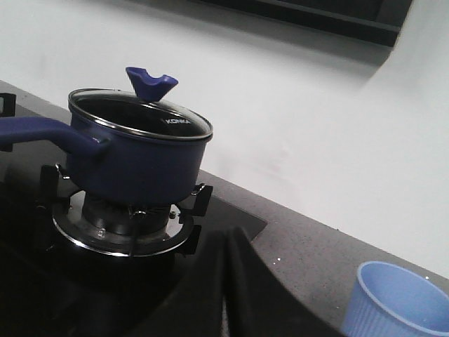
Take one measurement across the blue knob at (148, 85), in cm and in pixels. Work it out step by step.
True size: about 3.0 cm
Edges: (145, 101), (151, 76)
Size in the image = sqrt((151 - 145)^2 + (101 - 76)^2) = 26 px
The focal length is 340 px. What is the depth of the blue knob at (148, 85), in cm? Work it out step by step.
Distance from the camera = focal length * true size / size in the image = 340 * 3.0 / 26 = 39.2 cm
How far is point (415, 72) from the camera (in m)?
0.52
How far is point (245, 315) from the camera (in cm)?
6.2
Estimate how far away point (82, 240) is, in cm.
38.7
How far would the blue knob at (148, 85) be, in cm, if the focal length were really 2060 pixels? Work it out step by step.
Distance from the camera = focal length * true size / size in the image = 2060 * 3.0 / 26 = 237.7 cm
